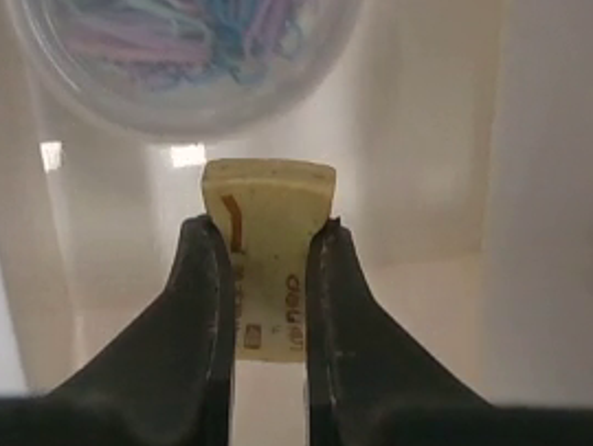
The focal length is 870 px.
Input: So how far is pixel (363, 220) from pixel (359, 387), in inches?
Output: 6.1 in
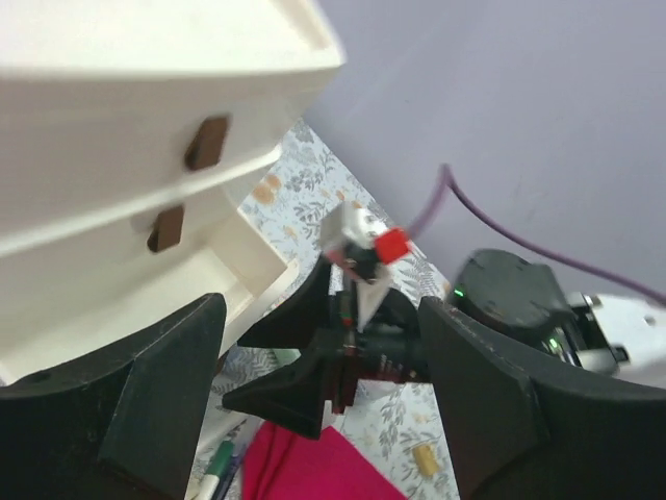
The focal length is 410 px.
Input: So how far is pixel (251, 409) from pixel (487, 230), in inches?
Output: 23.2 in
